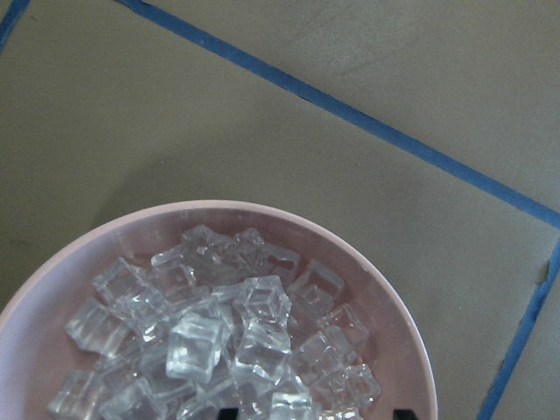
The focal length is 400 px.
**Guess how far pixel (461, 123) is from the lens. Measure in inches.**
Roughly 11.1 in from the viewpoint.

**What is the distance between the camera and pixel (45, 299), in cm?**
18.4 cm.

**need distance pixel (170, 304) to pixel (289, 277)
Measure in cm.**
6.5 cm or so.

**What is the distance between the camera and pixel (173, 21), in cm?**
Around 26.7 cm.

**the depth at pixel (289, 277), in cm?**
Roughly 22.3 cm from the viewpoint.

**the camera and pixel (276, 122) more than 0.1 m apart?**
Yes.

